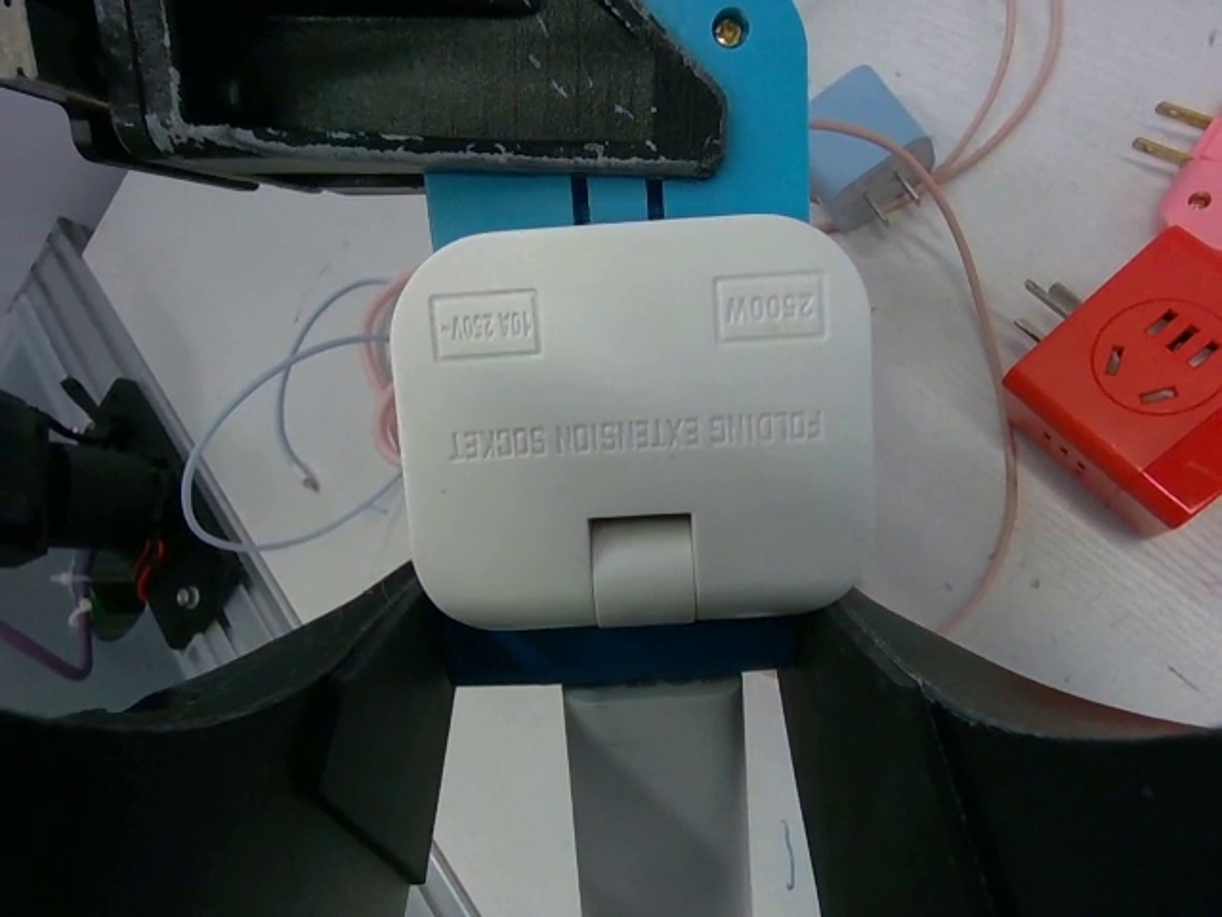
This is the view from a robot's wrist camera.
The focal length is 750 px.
(1) Let's figure out how wide the white plug located at (x=634, y=400) is.
Solution: 0.065 meters
(2) For the cyan plug located at (x=860, y=180) and the white plug located at (x=634, y=400), which is farther from the camera?
Solution: The cyan plug
